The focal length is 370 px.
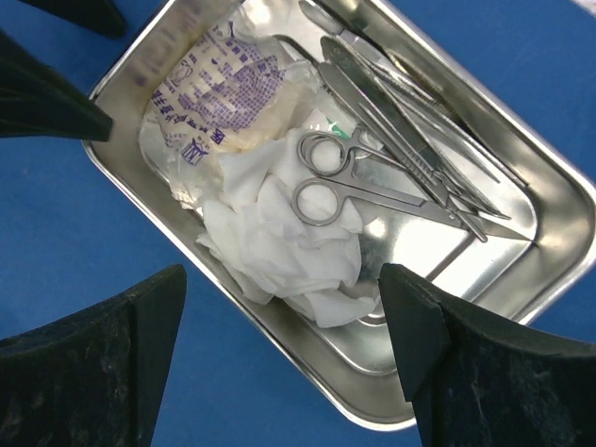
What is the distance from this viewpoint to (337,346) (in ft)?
0.745

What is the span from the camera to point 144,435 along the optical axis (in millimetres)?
107

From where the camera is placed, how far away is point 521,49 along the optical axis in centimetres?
20.5

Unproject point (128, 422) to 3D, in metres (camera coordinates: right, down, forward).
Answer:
(-0.045, 0.053, 0.098)

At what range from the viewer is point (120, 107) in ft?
0.692

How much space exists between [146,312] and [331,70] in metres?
0.170

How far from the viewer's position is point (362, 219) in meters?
0.222

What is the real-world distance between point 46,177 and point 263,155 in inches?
6.28

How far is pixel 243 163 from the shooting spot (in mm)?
195

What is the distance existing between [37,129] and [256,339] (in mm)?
162

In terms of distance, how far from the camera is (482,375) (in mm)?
70

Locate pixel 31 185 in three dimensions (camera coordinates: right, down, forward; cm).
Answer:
(-18.1, -2.6, 25.0)

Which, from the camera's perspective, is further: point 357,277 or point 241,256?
point 357,277

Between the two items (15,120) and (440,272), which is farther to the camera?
(440,272)

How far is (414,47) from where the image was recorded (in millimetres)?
187

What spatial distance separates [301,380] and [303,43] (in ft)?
0.676

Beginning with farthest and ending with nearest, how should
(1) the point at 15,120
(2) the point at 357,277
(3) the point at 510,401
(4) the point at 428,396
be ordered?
(2) the point at 357,277
(1) the point at 15,120
(4) the point at 428,396
(3) the point at 510,401

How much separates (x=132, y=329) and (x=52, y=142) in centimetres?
20.7

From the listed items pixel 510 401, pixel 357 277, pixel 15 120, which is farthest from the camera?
pixel 357 277

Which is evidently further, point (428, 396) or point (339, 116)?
point (339, 116)

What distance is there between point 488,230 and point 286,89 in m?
0.138

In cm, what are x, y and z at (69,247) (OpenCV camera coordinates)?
(-15.4, 1.6, 24.8)

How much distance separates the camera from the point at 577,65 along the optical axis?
20.1cm
